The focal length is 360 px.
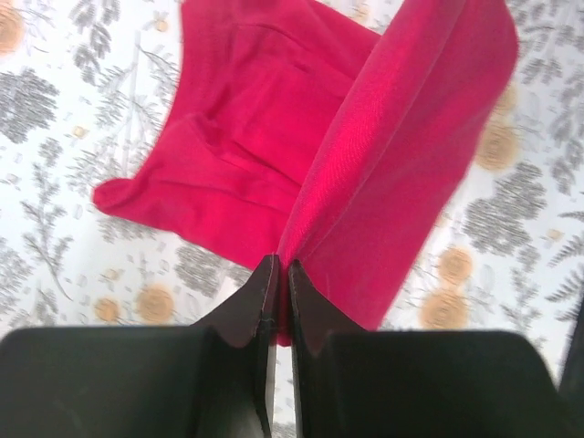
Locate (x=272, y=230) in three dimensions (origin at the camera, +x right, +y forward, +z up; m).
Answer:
(-0.010, 0.280, -0.006)

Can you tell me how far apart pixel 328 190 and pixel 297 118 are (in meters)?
0.149

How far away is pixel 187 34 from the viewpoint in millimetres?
280

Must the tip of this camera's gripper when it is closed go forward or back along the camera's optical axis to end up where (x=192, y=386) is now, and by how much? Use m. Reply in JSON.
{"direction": "back", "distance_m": 0.110}

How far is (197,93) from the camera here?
27.3 centimetres

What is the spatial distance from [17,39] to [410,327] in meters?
0.391

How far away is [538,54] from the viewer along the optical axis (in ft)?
0.975

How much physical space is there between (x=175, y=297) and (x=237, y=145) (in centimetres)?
13.2

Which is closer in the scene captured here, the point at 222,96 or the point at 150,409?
the point at 150,409

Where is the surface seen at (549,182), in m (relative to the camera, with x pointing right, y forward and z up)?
(0.225, 0.300, 0.033)

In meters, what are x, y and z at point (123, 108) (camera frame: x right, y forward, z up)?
(-0.129, 0.284, 0.091)

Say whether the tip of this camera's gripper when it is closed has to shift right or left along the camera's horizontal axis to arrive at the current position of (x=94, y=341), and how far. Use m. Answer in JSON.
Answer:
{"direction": "left", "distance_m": 0.016}

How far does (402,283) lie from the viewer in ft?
0.960

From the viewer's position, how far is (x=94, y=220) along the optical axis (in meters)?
0.285

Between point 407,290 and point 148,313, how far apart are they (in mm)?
213

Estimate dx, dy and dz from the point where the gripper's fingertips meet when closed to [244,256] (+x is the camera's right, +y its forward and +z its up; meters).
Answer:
(-0.031, 0.132, -0.009)

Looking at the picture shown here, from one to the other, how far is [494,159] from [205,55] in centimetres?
25.0

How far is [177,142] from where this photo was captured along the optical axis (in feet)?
0.879

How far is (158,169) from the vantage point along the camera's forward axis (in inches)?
10.61

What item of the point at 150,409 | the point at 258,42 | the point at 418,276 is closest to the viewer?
the point at 150,409

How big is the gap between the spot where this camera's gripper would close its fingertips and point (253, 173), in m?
0.141

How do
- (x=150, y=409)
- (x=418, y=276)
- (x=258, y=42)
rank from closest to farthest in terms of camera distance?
(x=150, y=409), (x=258, y=42), (x=418, y=276)

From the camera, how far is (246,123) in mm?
275

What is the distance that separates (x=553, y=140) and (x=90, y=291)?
1.324ft

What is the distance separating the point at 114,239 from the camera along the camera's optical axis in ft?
0.937

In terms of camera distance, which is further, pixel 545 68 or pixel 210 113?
pixel 545 68
